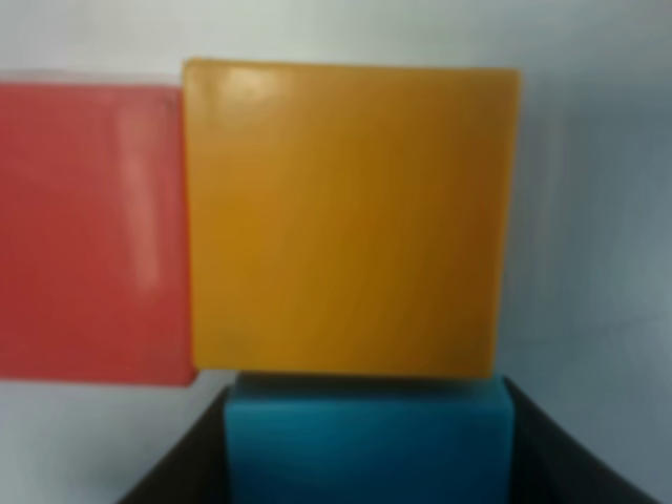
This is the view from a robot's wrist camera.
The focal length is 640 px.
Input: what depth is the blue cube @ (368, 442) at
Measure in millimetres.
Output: roughly 92 mm
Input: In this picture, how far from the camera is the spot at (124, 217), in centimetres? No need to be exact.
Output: roughly 8 cm
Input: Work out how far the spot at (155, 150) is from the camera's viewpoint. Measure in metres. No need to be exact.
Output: roughly 0.08 m
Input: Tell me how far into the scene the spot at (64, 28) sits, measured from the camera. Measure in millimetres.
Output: roughly 111 mm
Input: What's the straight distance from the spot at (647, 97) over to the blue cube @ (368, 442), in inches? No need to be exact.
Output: roughly 3 in
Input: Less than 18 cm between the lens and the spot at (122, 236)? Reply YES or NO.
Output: YES
